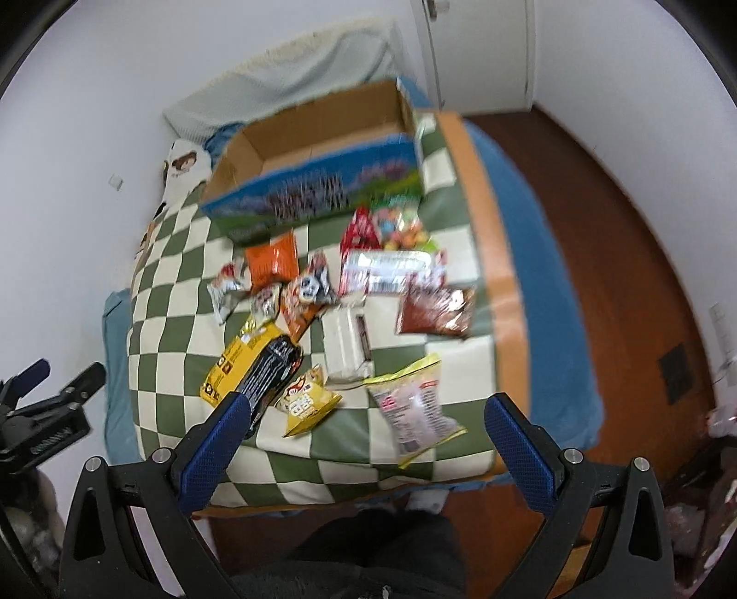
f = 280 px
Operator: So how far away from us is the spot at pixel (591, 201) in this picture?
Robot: The spot at pixel (591, 201) sits about 48.2 inches away.
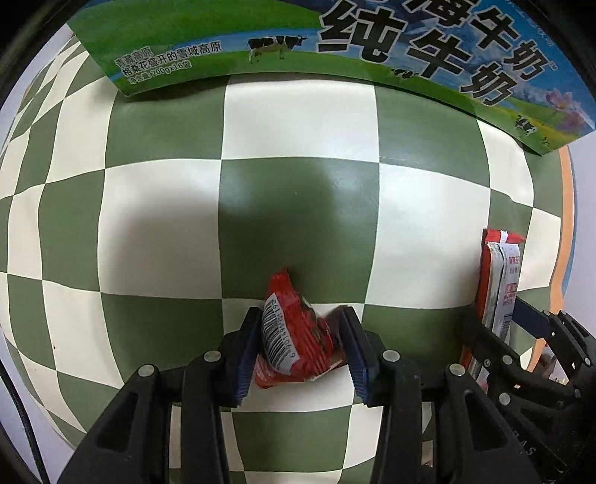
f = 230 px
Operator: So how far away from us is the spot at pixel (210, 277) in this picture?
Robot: The spot at pixel (210, 277) sits about 4.2 inches away.
